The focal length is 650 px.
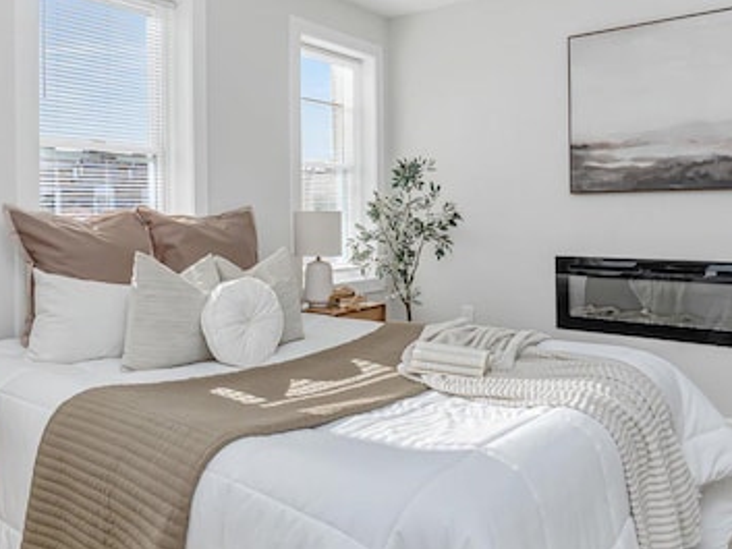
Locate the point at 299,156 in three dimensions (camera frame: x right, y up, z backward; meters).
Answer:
(-0.42, 0.75, -4.05)

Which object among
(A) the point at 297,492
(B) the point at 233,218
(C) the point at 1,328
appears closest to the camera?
(A) the point at 297,492

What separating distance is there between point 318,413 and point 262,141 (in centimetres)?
248

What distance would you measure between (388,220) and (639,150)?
1683 mm

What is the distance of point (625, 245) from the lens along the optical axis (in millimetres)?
3996

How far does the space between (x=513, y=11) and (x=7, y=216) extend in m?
3.34

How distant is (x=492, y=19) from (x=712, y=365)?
2555 mm

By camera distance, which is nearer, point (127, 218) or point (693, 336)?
point (127, 218)

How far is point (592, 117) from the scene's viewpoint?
13.2 ft

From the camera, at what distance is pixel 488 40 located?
174 inches

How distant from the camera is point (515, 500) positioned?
4.13 feet

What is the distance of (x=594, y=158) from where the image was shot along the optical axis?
159 inches

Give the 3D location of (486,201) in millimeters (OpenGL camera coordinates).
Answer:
(825, 508, -4532)

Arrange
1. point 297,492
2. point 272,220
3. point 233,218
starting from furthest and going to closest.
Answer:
point 272,220, point 233,218, point 297,492

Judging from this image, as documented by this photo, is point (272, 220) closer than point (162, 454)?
No

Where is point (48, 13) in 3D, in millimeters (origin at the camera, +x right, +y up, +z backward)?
(-1427, 1176, -2822)

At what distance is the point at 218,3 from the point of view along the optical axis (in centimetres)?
347

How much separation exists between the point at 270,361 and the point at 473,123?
2784mm

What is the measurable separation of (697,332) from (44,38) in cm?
370

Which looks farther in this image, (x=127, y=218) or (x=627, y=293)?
(x=627, y=293)

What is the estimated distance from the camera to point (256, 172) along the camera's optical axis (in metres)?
3.75

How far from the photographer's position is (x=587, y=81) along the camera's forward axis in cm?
403

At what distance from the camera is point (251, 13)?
3.67 m
